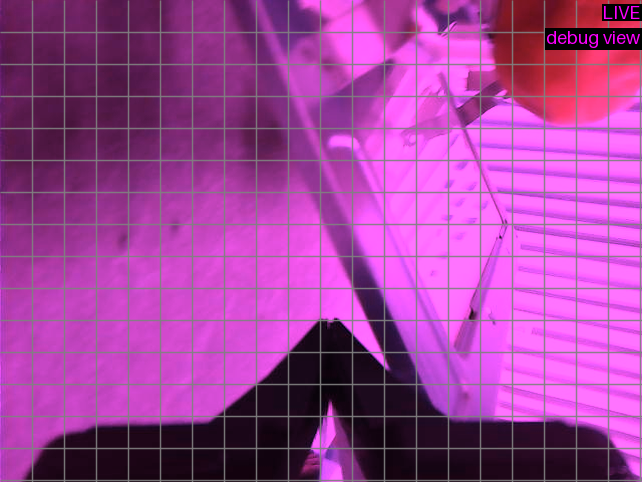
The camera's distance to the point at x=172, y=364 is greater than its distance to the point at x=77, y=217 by 57 mm.
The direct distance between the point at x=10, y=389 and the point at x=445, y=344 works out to 140 mm.
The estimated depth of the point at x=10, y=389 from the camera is 140 mm.
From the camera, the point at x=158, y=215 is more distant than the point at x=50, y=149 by 43 mm.
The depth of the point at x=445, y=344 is 158 mm.
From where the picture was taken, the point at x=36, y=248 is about 141 mm away.
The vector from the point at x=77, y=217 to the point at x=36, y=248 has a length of 16 mm.
